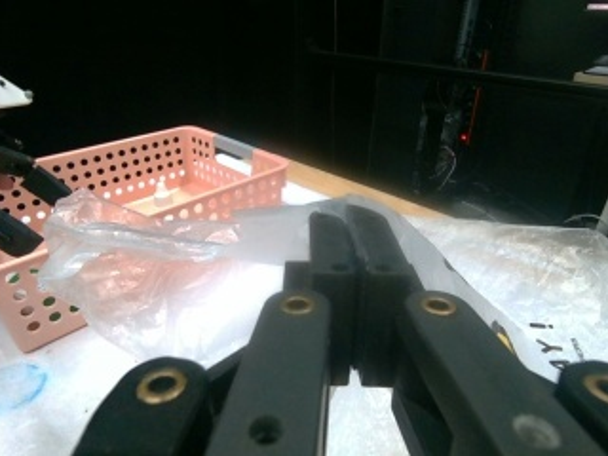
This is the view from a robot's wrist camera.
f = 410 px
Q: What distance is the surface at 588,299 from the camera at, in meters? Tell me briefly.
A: The surface at 588,299 lies at roughly 0.282 meters from the camera.
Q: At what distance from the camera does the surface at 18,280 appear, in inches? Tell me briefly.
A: Along the camera's viewing axis, the surface at 18,280 is 11.4 inches out.
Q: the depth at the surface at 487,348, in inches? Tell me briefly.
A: The distance from the camera to the surface at 487,348 is 2.4 inches.
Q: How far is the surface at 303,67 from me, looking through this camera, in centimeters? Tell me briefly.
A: The distance between the lens and the surface at 303,67 is 145.3 centimeters.
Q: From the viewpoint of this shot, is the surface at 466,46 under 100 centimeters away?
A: no
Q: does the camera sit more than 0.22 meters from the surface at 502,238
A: yes
